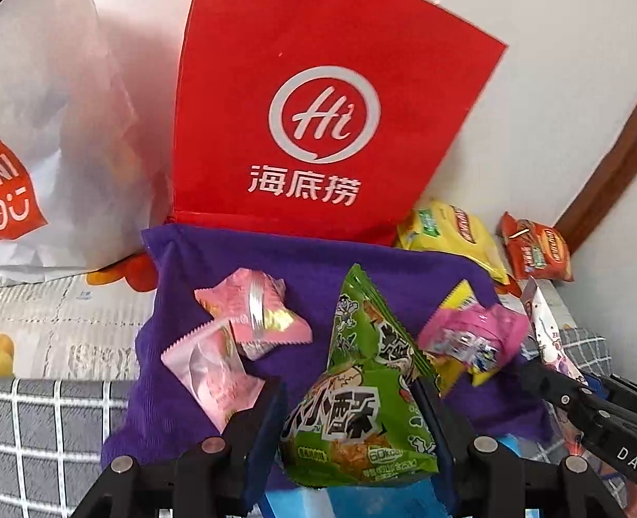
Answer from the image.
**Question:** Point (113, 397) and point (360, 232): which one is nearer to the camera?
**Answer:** point (113, 397)

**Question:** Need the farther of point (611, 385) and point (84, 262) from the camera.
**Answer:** point (84, 262)

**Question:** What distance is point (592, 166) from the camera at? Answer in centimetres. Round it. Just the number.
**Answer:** 44

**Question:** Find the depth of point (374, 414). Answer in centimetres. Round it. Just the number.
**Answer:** 8

